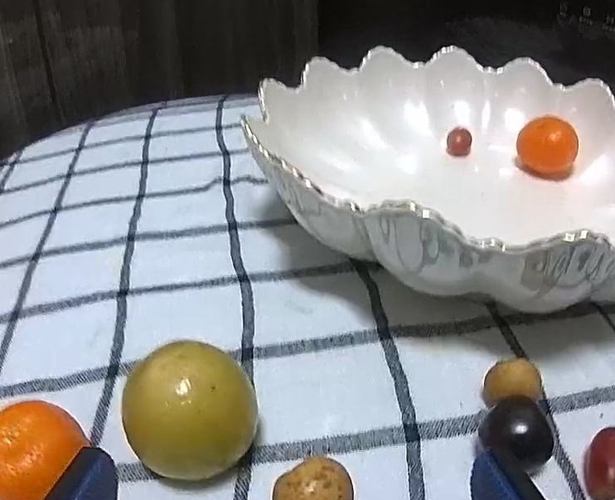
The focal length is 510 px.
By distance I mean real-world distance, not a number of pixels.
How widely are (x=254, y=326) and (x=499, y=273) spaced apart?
112mm

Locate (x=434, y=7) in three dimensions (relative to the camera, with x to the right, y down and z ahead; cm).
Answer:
(16.4, -31.8, 59.1)

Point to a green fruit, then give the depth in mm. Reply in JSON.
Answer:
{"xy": [189, 410], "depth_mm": 149}

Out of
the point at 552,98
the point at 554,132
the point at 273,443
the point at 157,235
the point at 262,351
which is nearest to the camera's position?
the point at 273,443

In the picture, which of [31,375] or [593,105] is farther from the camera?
[593,105]

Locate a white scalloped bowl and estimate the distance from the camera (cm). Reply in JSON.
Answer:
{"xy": [465, 248], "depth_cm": 18.0}

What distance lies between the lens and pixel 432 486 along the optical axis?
16.1 cm

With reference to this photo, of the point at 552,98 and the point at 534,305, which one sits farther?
the point at 552,98

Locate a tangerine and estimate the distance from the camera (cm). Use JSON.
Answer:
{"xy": [545, 148], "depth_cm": 32.5}

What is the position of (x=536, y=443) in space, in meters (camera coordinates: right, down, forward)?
(0.080, 0.064, 0.153)

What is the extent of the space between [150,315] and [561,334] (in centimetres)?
20.0

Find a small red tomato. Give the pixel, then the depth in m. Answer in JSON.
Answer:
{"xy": [458, 140], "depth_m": 0.359}

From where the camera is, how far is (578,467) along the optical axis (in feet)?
0.53

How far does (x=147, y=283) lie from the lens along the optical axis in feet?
0.84

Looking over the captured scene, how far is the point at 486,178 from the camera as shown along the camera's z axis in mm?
337

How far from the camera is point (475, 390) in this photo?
7.78 inches

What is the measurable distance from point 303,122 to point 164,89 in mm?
373

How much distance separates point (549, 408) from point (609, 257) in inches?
2.66

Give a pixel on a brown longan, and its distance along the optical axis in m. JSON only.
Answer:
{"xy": [312, 497], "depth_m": 0.138}

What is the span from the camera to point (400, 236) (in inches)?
7.40

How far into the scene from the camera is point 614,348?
21.1 cm

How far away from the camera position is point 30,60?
47.6 centimetres
